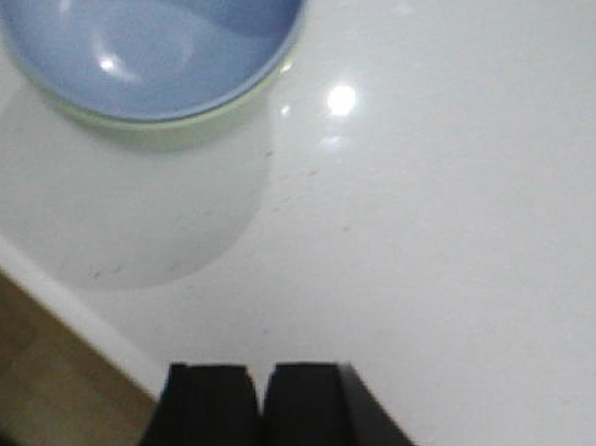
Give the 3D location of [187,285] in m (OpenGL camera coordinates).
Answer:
(-0.050, -0.028, -0.324)

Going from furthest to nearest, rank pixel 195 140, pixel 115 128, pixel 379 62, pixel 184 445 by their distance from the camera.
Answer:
pixel 379 62
pixel 195 140
pixel 115 128
pixel 184 445

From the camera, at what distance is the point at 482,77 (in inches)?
14.93

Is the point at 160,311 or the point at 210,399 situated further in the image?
the point at 160,311

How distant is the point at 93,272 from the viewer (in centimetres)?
32.3

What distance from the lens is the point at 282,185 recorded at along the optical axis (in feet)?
1.137

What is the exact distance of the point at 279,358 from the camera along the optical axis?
31.6 cm

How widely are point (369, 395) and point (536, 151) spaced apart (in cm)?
28.9

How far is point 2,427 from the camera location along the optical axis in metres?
1.039

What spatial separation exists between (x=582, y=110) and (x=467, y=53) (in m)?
0.063

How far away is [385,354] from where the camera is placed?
321mm

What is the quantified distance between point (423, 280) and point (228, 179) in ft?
0.337

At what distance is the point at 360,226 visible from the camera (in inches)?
13.47

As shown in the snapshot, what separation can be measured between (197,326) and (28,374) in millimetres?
854

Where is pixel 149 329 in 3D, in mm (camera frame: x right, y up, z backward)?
(-66, -47, -315)

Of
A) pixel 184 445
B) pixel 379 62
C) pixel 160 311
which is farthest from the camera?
pixel 379 62

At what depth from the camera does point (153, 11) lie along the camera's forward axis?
1.152 feet

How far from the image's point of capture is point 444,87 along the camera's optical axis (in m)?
0.375

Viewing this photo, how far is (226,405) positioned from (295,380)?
14 millimetres

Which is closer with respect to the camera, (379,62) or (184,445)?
(184,445)

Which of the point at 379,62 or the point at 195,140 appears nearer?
the point at 195,140

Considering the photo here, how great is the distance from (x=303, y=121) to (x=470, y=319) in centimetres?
12.3

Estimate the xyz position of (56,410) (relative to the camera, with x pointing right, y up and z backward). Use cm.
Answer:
(-35.8, -27.8, -105.4)
